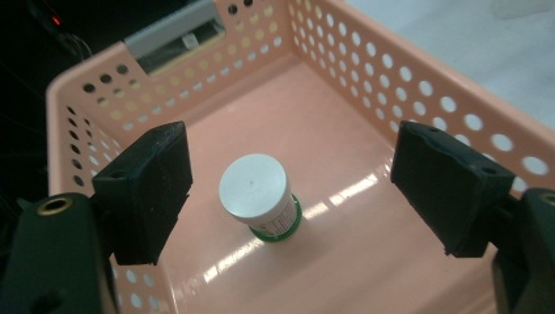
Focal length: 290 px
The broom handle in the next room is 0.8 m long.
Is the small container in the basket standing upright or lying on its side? Standing upright
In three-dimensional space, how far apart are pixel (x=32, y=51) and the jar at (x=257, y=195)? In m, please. about 1.270 m
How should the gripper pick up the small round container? Grip it gently by its sides
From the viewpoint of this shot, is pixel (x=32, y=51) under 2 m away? yes
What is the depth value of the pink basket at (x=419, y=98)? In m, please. about 0.161 m
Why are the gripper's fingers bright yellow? They aren't yellow; they're black
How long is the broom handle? The broom handle is 0.8 m long.
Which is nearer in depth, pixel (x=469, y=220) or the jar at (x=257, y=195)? pixel (x=469, y=220)
